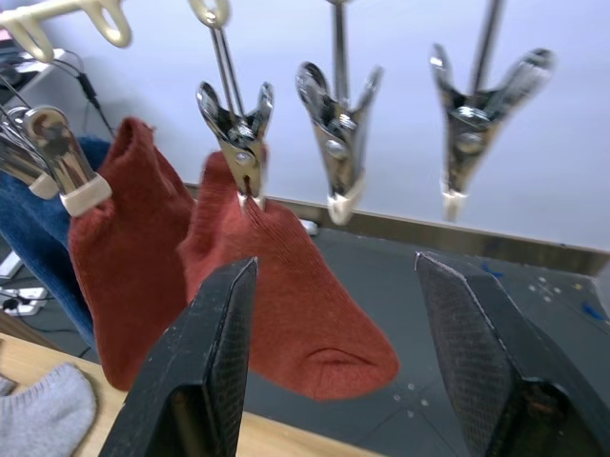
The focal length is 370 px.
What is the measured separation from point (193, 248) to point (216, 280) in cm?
11.3

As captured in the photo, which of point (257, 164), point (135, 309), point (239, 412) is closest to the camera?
point (239, 412)

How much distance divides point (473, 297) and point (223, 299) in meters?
0.049

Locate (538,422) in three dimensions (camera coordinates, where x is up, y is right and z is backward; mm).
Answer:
(-30, 37, -59)

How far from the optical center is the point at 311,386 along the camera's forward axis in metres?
0.204

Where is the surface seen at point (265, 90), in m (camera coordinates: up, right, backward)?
(0.052, -0.015, -0.141)

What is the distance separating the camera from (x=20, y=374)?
0.316 metres

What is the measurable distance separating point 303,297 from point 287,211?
0.139 feet

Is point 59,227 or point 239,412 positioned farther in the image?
point 59,227

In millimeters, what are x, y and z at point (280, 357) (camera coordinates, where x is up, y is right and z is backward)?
(-68, -13, -199)

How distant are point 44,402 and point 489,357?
34.1 cm

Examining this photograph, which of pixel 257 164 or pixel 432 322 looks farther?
pixel 257 164

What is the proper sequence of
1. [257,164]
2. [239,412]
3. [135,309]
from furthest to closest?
[135,309] → [257,164] → [239,412]

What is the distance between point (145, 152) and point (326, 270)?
0.366 ft

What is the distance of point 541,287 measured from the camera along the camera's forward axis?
1.001 meters

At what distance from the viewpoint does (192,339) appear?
2.62 inches

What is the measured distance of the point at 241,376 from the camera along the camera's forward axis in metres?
0.078

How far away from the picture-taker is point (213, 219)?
178 millimetres

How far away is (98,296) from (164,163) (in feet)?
0.265

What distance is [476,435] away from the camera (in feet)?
0.231

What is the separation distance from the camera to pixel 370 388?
0.197 metres

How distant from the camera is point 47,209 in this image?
0.631ft

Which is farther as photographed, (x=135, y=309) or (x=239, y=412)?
(x=135, y=309)
